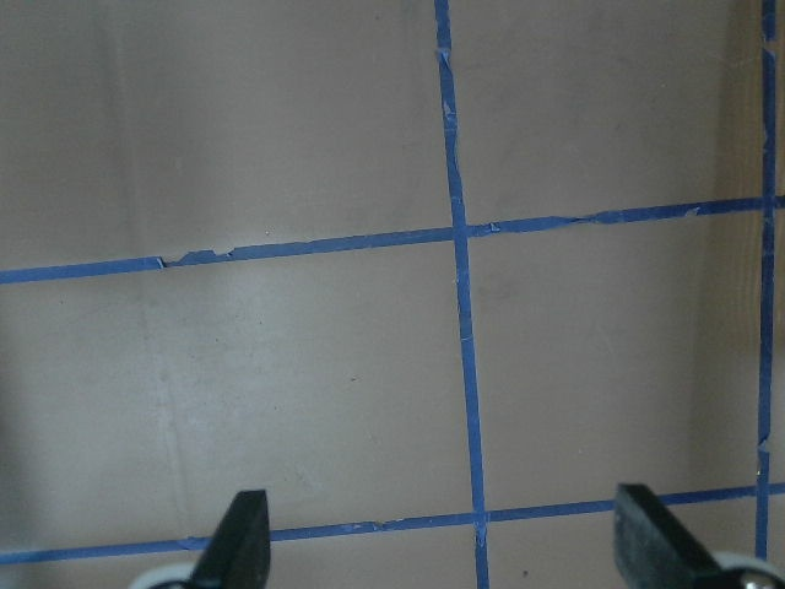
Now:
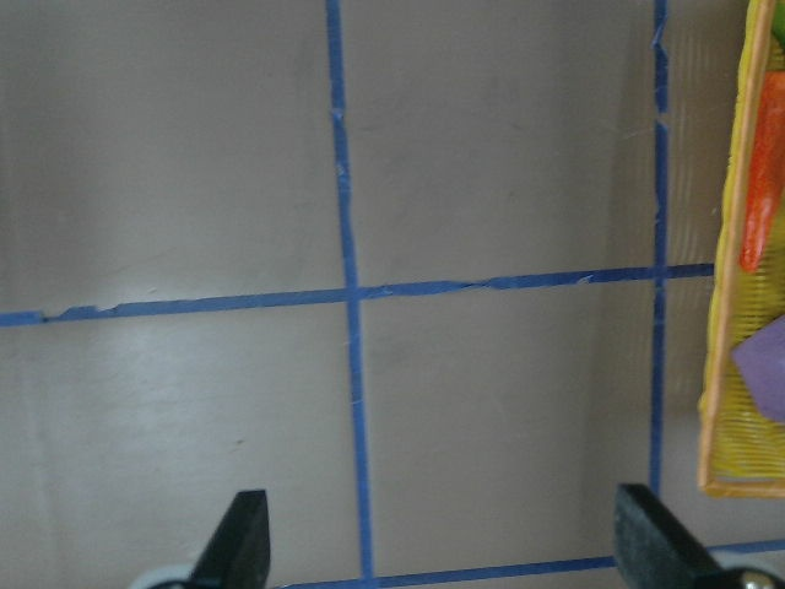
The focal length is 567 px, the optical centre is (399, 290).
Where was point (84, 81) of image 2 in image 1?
[200, 31]
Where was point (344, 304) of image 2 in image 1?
[452, 243]
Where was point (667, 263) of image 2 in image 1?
[776, 193]
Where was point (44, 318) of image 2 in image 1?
[164, 263]
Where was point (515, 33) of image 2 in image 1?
out of view
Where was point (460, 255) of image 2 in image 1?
[567, 190]
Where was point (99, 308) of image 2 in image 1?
[216, 253]
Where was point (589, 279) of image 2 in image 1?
[696, 211]
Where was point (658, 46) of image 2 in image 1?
out of view
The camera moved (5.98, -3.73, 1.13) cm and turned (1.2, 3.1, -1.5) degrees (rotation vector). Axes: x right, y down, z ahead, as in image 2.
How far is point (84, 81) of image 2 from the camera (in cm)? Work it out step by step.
Same point in image 1: (200, 31)
Lens distortion: small
Corrected for the turn = (200, 31) rotated by (-1.2, -3.1, 1.5) degrees = (174, 35)
Disparity in x = 174 − 84 = 90 px
Pixels from centre = 174 − 399 = -225 px
Depth = (focal length × move right − pixels from centre × move ahead) / disparity = (567 × 5.98 − (-225) × 1.13) / 90 = (3390.66 − (-254.25)) / 90 = 3644.91 / 90 = 40.5 cm
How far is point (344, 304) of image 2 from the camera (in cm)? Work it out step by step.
Same point in image 1: (452, 243)
Lens distortion: small
Corrected for the turn = (452, 243) rotated by (-1.2, -3.1, 1.5) degrees = (422, 256)
Disparity in x = 422 − 344 = 78 px
Pixels from centre = 422 − 399 = 23 px
Depth = (focal length × move right − pixels from centre × move ahead) / disparity = (567 × 5.98 − 23 × 1.13) / 78 = (3390.66 − 25.99) / 78 = 3364.67 / 78 = 43.1 cm
